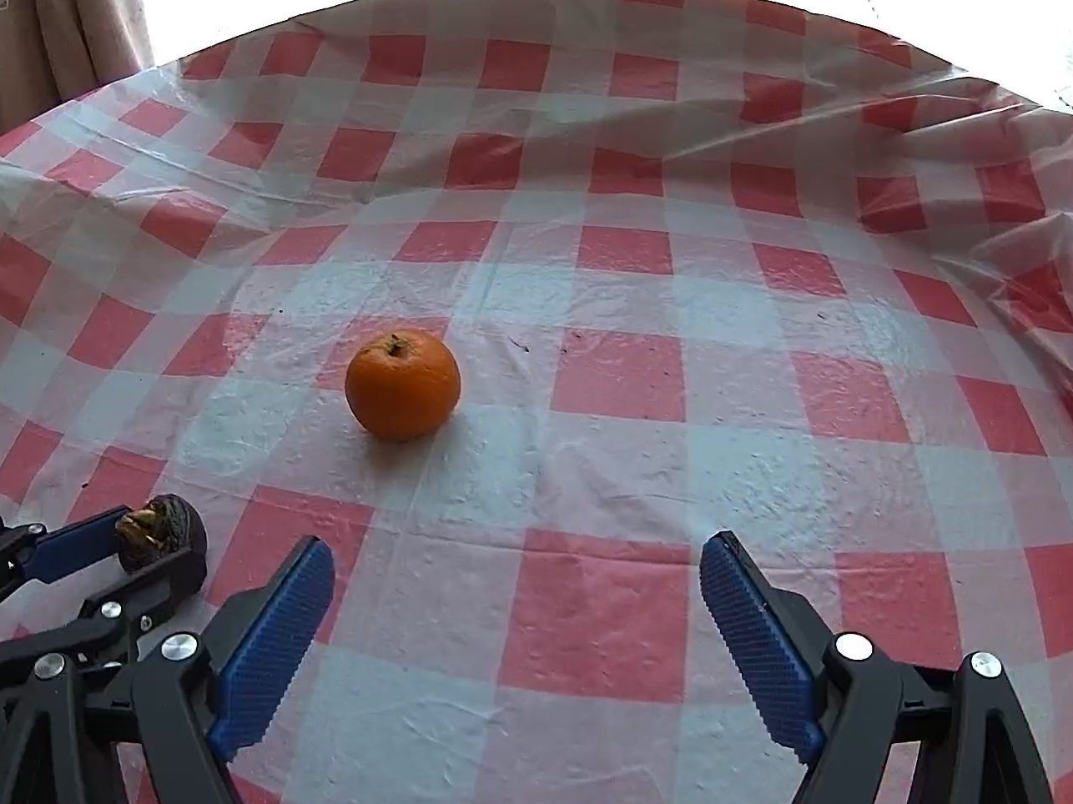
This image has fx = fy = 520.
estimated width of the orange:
45 mm
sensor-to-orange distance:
184 mm
